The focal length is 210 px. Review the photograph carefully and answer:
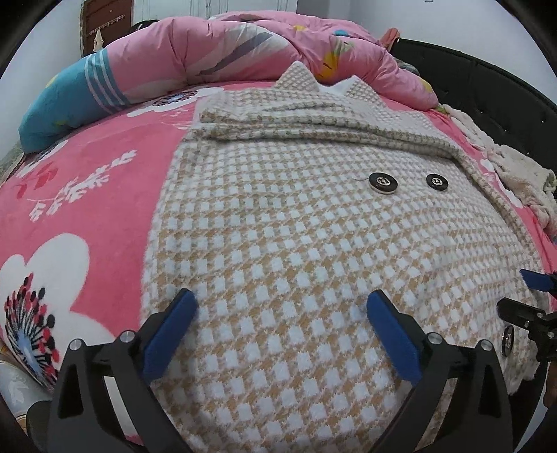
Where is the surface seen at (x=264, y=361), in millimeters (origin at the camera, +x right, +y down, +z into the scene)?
(-6, 56, 82)

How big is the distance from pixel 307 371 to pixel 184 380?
0.056 m

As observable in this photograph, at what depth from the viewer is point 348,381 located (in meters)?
0.074

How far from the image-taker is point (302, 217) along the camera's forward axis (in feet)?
0.442

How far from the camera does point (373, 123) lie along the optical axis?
191 millimetres

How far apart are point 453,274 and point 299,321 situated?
102 mm

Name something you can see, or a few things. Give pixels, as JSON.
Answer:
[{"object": "pink flowered sheet", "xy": [87, 194]}, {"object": "cream fluffy garment", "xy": [515, 174]}, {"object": "black headboard", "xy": [504, 90]}]

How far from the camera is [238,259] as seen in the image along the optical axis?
115 mm

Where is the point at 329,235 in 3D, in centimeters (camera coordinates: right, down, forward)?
(3.0, 0.1, 12.5)

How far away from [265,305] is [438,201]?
0.160m

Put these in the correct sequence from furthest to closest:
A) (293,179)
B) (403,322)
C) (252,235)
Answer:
(293,179)
(252,235)
(403,322)

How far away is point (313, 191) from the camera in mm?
151

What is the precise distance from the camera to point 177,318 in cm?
7.9

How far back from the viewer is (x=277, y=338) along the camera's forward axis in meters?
0.089

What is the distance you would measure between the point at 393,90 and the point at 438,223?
54.8 centimetres

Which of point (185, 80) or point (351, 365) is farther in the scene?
point (185, 80)

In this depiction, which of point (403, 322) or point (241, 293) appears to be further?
point (241, 293)

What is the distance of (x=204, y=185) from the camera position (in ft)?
0.479
